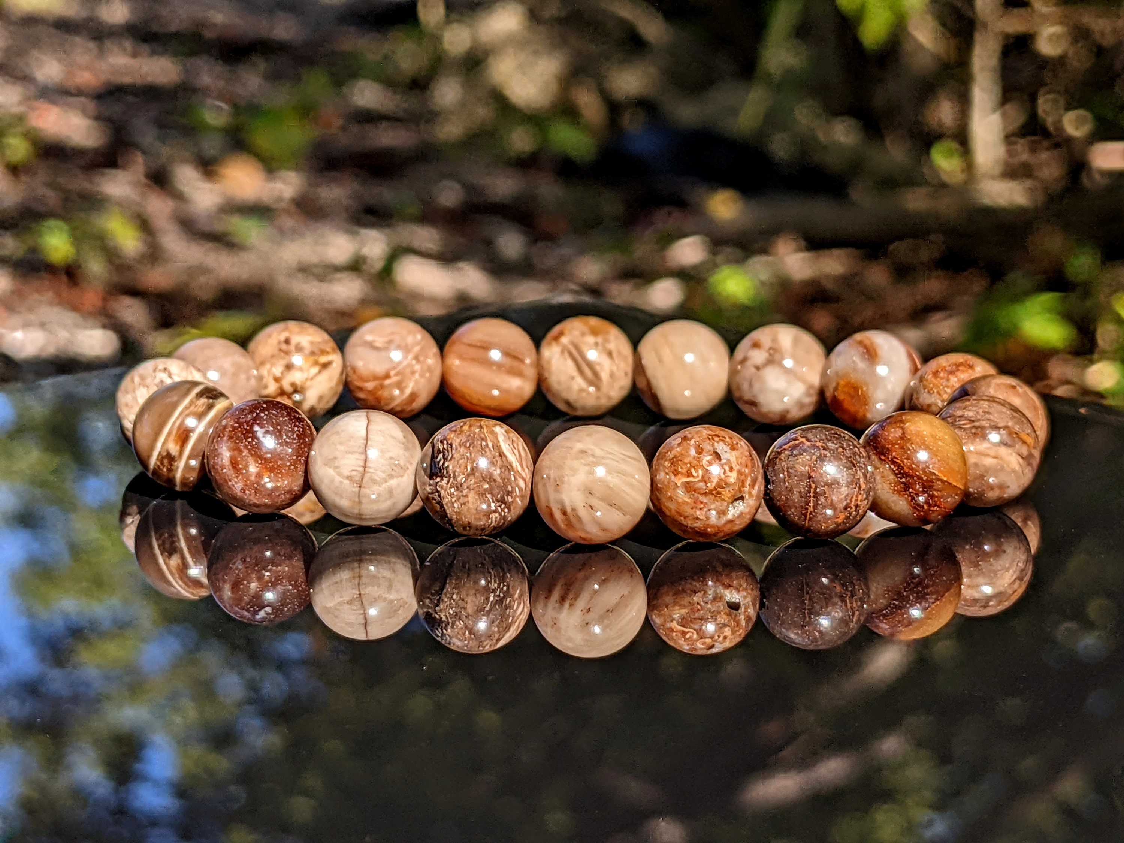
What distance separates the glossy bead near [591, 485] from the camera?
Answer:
Somewhere near 0.117 m.
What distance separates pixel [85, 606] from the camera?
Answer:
Somewhere near 0.118 m.
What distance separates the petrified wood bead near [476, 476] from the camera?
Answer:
Somewhere near 0.119 m.
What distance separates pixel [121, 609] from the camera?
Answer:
Somewhere near 0.117 m.
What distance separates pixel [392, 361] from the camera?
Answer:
Somewhere near 0.142 m.
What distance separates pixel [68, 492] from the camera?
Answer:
Somewhere near 0.134 m.
